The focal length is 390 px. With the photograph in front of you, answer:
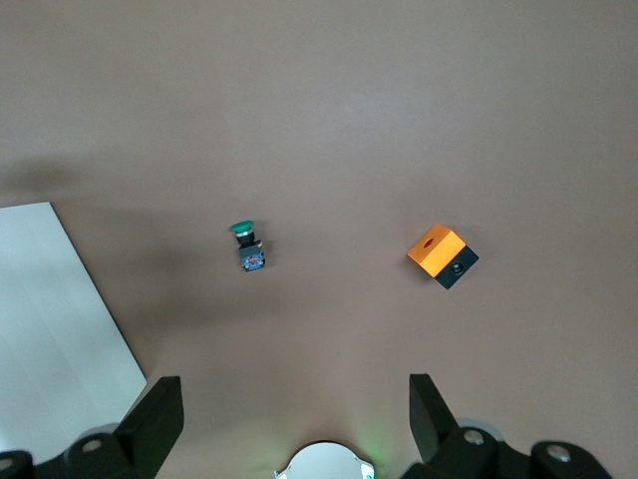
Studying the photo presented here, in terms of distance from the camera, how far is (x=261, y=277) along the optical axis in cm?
66.4

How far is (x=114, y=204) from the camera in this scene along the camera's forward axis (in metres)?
0.628

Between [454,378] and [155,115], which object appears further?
[454,378]

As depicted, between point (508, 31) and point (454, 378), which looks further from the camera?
point (454, 378)

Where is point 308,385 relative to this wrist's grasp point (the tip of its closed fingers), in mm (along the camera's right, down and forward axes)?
(-12, 205, 543)

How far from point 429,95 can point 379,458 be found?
671mm

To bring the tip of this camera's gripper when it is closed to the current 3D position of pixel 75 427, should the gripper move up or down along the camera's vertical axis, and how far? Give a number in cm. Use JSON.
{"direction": "down", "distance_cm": 18.1}

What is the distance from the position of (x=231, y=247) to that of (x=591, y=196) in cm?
62.7

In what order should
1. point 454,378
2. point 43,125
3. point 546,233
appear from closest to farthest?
point 43,125
point 546,233
point 454,378

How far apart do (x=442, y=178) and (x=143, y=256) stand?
1.706 ft

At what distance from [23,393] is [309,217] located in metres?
0.442

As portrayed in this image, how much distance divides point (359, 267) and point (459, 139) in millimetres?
271

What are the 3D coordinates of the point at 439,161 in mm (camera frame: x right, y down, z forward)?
(196, -133, 640)

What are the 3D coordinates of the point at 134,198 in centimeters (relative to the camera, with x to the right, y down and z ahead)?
(-30.6, -7.1, 62.8)

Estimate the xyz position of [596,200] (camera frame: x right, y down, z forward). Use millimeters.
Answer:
(480, -72, 665)

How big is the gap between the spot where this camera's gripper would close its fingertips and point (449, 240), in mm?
477

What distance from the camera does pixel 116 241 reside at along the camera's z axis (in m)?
0.640

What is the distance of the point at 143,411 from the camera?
0.400 feet

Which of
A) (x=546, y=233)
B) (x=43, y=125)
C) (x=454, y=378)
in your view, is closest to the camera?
(x=43, y=125)

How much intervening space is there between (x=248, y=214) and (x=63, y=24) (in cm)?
39.3

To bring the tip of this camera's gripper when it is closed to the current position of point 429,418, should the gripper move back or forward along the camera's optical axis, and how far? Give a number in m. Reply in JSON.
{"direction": "back", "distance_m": 0.044}

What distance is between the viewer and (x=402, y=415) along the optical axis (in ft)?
2.388

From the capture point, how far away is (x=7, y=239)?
1.666ft

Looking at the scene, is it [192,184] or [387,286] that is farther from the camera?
[387,286]

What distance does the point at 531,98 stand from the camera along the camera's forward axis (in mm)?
627

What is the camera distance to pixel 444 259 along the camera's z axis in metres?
0.595

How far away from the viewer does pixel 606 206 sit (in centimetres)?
66.8
